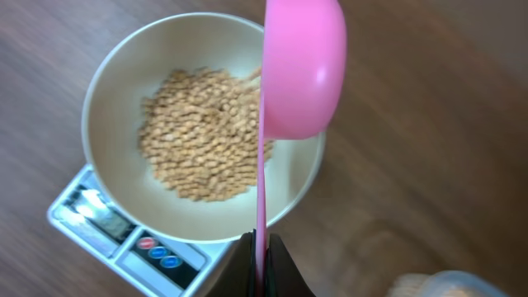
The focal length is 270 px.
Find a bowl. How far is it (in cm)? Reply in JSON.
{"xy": [190, 41], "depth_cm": 21.9}
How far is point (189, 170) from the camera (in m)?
0.231
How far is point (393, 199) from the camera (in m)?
0.317
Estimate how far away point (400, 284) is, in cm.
29.2
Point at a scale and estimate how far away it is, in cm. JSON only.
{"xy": [166, 265], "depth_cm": 25.0}
